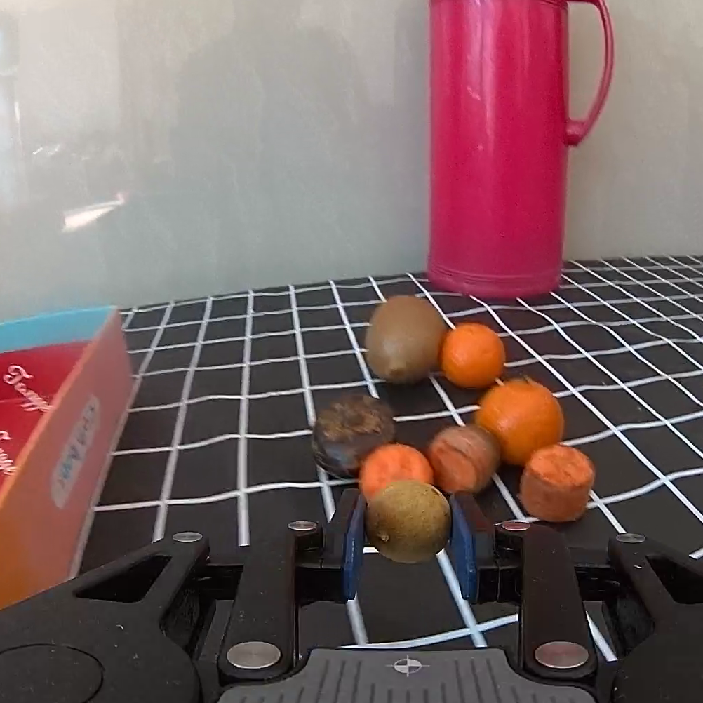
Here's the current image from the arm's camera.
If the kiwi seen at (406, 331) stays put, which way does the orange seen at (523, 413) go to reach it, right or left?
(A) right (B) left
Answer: (B) left
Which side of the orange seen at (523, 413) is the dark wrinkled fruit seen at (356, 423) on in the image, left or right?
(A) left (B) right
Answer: (A) left
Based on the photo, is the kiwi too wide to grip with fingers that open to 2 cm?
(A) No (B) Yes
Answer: (B) Yes
